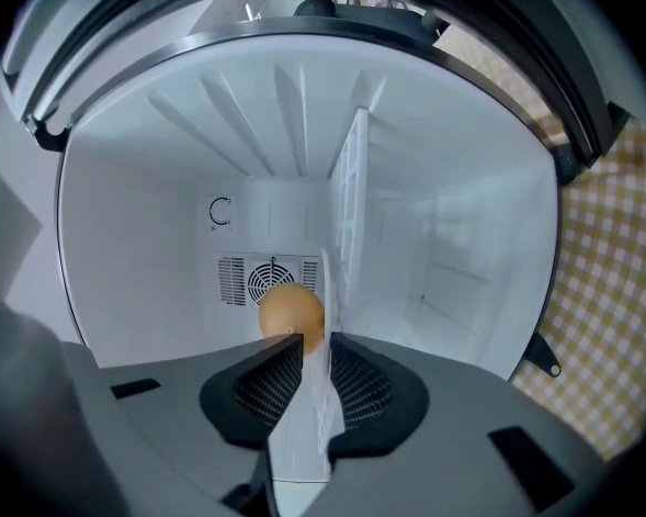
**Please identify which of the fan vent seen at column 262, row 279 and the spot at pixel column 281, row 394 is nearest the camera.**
spot at pixel column 281, row 394

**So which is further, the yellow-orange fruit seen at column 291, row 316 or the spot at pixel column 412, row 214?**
spot at pixel column 412, row 214

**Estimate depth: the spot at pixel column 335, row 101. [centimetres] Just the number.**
7.6

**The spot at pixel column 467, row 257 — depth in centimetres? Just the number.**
17.4

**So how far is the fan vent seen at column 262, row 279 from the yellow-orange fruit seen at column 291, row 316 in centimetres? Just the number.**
16.2

